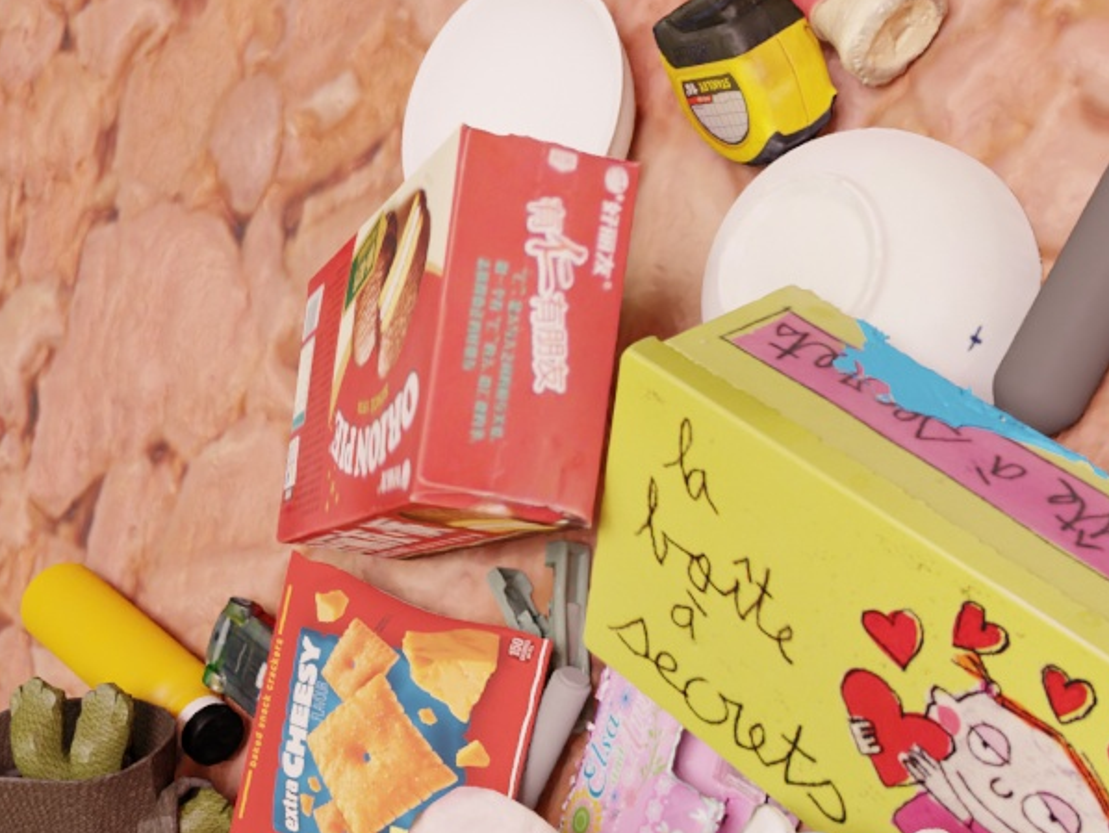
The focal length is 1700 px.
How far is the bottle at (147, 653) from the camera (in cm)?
80.2
